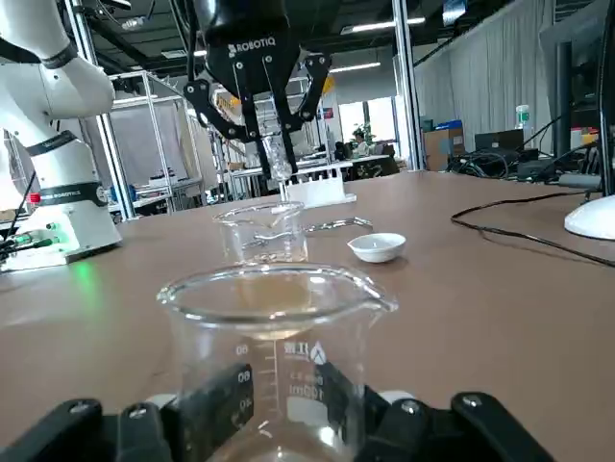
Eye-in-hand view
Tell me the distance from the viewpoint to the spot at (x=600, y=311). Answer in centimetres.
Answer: About 26.4 cm from the camera.
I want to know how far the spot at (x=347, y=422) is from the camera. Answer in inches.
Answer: Roughly 3.8 in from the viewpoint.
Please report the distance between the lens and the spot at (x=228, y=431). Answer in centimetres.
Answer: Looks like 10.7 cm.
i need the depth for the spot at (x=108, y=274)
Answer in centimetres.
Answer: 60.0 cm from the camera.
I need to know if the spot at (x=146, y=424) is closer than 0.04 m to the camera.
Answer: No.
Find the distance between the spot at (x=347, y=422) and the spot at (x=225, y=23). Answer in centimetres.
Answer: They're about 29.1 cm apart.
